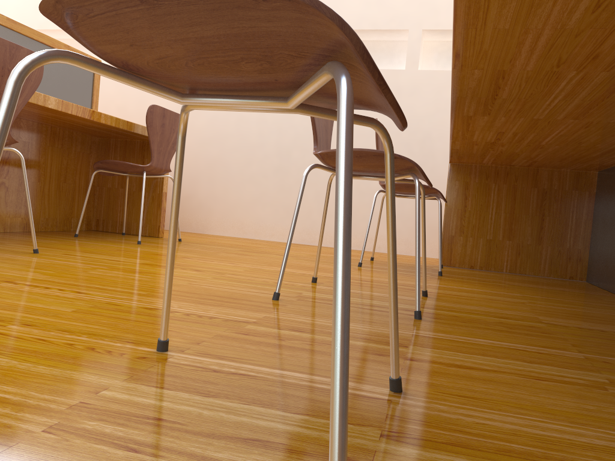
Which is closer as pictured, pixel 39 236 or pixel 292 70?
pixel 292 70

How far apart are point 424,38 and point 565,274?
185 cm

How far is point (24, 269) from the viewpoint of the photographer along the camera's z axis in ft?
4.93

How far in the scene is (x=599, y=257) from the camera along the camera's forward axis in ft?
8.23

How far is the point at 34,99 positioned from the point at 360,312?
1.60 metres

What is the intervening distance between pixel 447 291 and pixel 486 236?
1089 mm

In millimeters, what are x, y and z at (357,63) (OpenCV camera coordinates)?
(40, -133, 425)

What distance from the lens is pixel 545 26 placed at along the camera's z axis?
2.75 feet

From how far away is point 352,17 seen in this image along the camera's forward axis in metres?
3.56

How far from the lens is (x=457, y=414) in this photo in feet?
2.18

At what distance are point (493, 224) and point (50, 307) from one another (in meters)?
2.30

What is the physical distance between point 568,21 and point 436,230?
2685 millimetres

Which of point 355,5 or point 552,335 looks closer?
point 552,335

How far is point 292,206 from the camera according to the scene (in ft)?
12.1

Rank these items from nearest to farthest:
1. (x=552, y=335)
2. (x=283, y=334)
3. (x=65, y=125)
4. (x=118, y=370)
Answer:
1. (x=118, y=370)
2. (x=283, y=334)
3. (x=552, y=335)
4. (x=65, y=125)

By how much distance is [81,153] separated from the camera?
3.05 meters

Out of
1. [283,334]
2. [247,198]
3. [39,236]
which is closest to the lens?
[283,334]

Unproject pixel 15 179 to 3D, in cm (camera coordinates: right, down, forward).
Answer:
(-143, -25, 260)

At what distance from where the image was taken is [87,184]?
10.3 feet

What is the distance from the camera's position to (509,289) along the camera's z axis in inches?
81.2

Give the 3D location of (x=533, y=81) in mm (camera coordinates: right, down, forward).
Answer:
(490, -324, 1156)

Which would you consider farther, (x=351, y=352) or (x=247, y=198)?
(x=247, y=198)

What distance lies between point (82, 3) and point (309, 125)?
3.28 m
